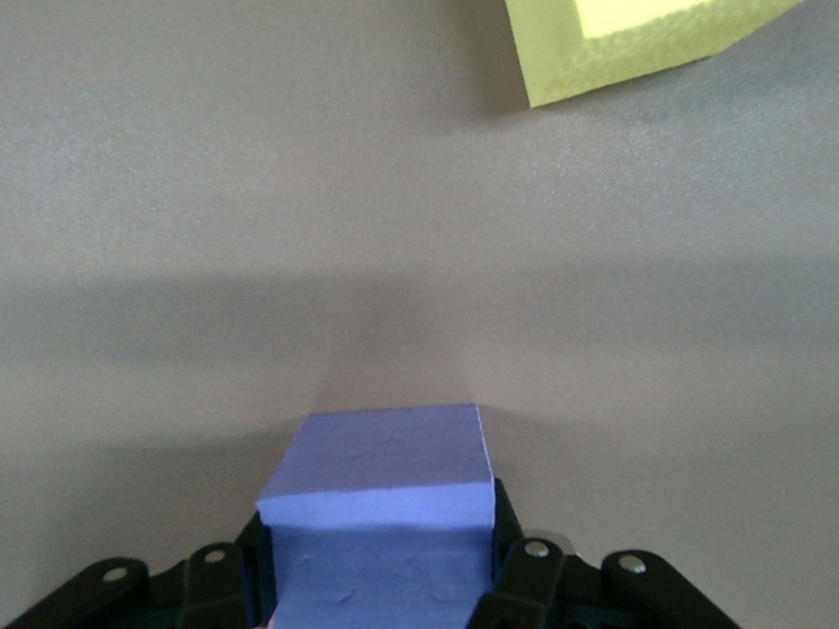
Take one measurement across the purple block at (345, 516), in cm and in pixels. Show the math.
Actual size ≈ 5.8 cm
Opposite edges: (261, 516), (493, 516)
Apparent size = 493 − 261 = 232 px
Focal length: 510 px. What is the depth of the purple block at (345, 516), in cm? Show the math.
Distance from the camera = focal length × actual size / apparent size = 510 × 5.8 / 232 = 12.8 cm
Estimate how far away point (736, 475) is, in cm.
17.9
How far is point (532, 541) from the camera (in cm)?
11.5
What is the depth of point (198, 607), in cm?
8.9
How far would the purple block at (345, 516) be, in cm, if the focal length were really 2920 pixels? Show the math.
Distance from the camera = focal length × actual size / apparent size = 2920 × 5.8 / 232 = 73.0 cm
